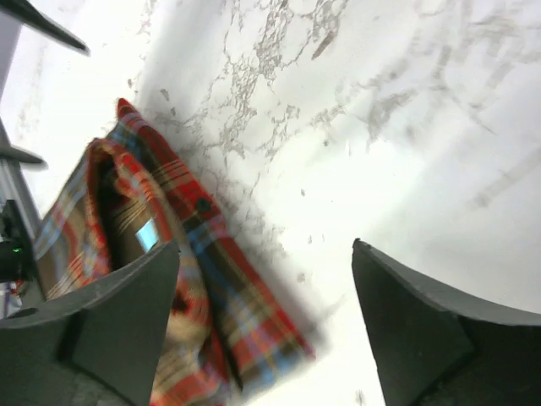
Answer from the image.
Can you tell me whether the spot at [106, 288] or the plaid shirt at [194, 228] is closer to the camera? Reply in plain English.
Looks like the spot at [106, 288].
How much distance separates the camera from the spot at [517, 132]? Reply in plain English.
16.1 cm.
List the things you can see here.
Plaid cloth, marble-patterned surface, dark gripper fingers
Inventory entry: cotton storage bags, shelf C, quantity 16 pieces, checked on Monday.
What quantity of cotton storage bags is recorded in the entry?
16 pieces
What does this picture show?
It shows a bunched-up plaid cloth on a white, marble-patterned surface, seen from just behind a dark gripper.
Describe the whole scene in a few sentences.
A crumpled piece of plaid fabric in red, dark blue and tan lies on a pale surface with grey, marble-like marks. Two dark gripper fingers reach in from the bottom of the view. More dark shapes show along the left edge, and the picture is a little blurry.
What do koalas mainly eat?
Koalas mainly eat eucalyptus leaves.
